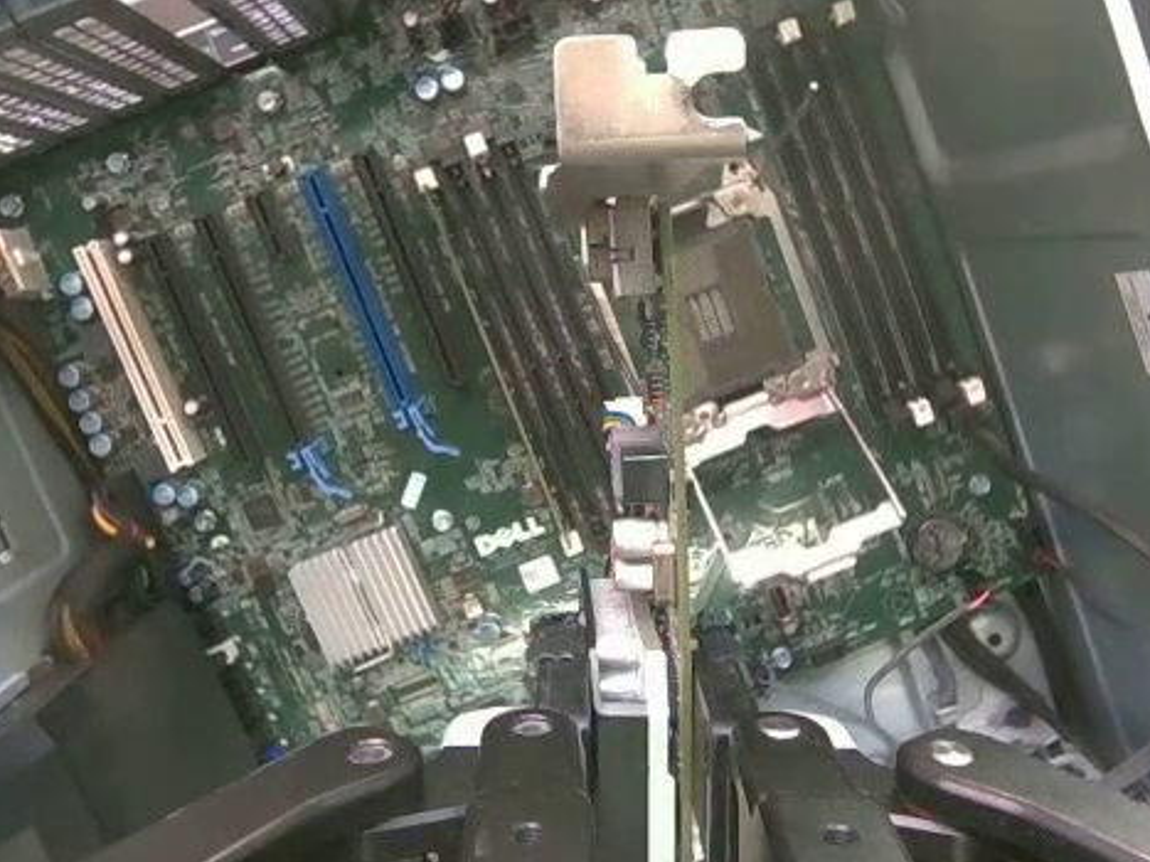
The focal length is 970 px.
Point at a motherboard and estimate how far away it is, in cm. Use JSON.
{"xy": [326, 316], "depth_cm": 35.3}
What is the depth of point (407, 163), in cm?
34.8
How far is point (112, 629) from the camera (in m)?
0.302
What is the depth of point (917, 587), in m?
0.373
